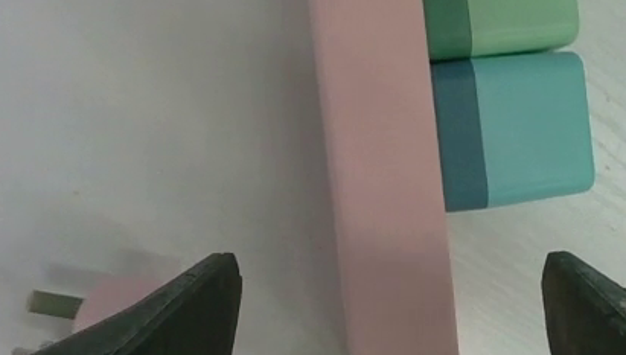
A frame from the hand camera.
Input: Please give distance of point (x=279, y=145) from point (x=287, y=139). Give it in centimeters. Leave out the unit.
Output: 0.3
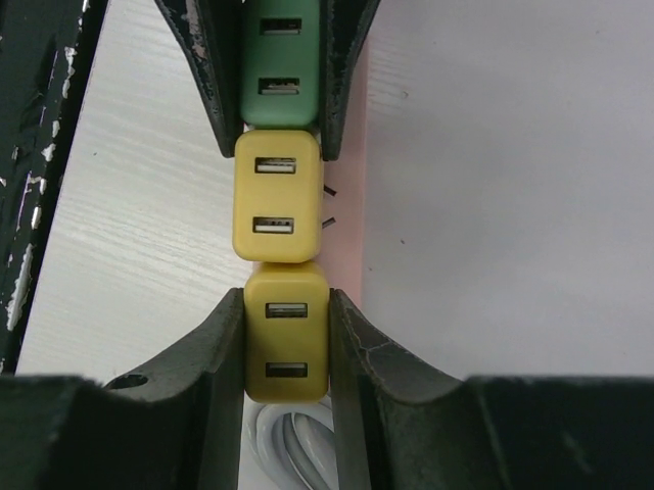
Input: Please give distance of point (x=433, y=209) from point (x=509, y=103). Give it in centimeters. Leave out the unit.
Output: 6.1
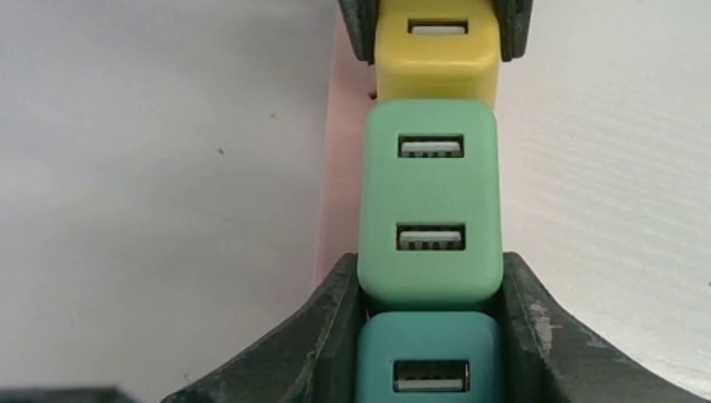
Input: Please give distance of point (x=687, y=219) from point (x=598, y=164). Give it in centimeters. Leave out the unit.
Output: 3.3
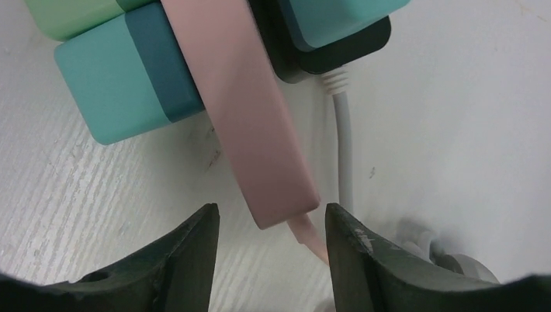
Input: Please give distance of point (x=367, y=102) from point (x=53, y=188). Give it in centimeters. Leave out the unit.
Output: 16.0
